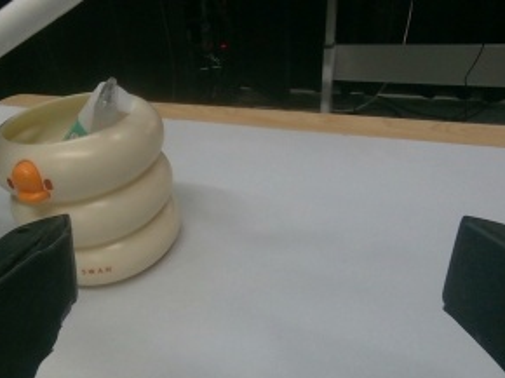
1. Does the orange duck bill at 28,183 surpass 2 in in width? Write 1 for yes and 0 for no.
0
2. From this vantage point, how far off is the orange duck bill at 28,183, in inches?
~7.3 in
